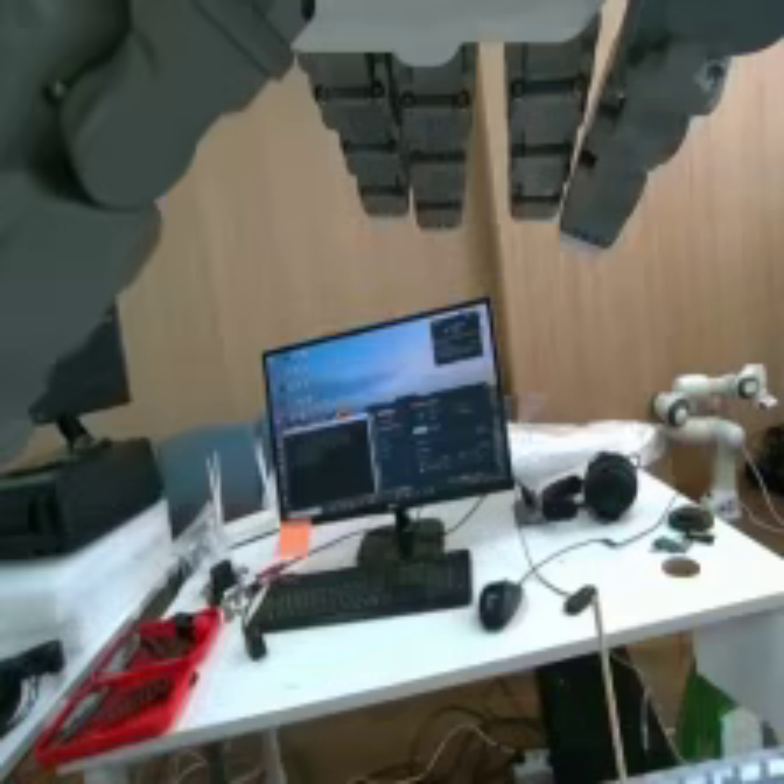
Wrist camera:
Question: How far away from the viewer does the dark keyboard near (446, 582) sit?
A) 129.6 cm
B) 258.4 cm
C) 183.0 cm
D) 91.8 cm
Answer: D

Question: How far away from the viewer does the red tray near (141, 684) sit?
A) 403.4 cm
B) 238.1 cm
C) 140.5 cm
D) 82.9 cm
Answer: D

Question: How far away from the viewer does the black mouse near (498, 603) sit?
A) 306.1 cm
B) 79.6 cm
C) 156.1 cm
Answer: B

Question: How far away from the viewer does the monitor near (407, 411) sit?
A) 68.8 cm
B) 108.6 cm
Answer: B

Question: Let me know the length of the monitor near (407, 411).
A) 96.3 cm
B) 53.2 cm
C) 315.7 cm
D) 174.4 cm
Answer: B

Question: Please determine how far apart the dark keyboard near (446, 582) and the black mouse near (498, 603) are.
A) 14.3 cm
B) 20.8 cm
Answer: A

